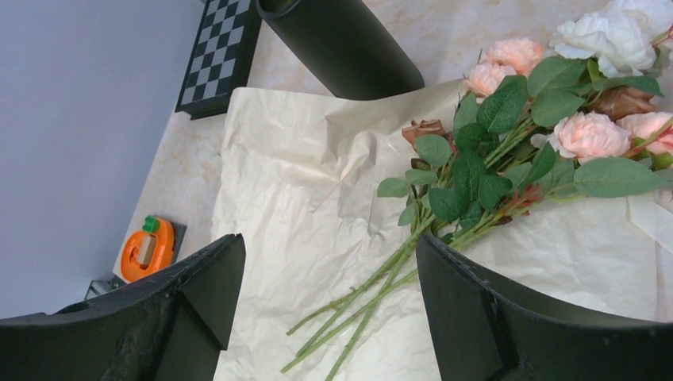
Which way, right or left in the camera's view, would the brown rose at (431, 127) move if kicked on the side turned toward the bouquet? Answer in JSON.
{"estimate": "left"}
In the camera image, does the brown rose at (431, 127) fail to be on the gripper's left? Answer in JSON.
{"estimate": "yes"}
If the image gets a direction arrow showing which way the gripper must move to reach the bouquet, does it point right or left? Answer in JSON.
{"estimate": "right"}
